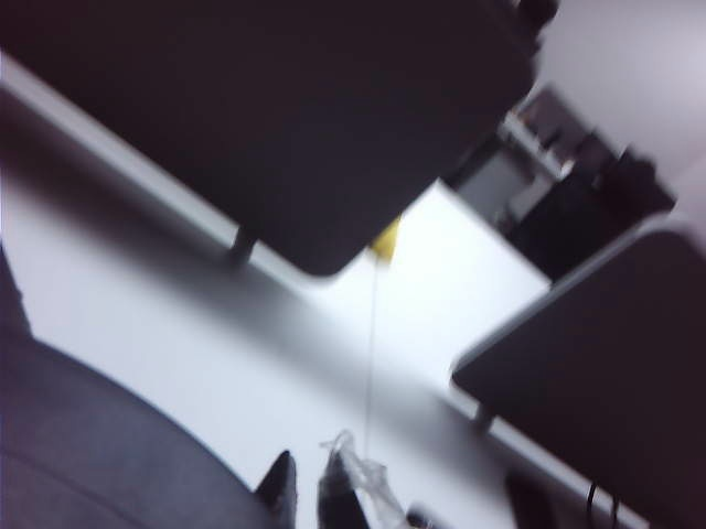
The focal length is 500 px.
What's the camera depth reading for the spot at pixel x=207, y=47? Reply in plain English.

The scene depth at the spot at pixel x=207, y=47 is 0.432 meters.

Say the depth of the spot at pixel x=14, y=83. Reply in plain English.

The estimated depth of the spot at pixel x=14, y=83 from the camera is 0.494 meters.

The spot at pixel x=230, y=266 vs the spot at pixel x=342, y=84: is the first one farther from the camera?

yes

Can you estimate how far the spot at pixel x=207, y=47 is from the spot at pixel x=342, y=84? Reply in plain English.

A string stretched from the spot at pixel x=342, y=84 to the spot at pixel x=207, y=47 would measure 0.118 meters.

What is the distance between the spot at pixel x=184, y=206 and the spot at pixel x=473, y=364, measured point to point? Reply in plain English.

As the crow flies, the spot at pixel x=184, y=206 to the spot at pixel x=473, y=364 is 0.384 meters.

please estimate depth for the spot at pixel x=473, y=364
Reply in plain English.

Judging by eye, the spot at pixel x=473, y=364 is 0.611 meters from the camera.

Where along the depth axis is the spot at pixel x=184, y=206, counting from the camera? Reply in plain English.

Relative to the camera, the spot at pixel x=184, y=206 sits at a depth of 0.552 meters.

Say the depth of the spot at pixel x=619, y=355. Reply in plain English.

Seen from the camera, the spot at pixel x=619, y=355 lies at a depth of 0.581 meters.

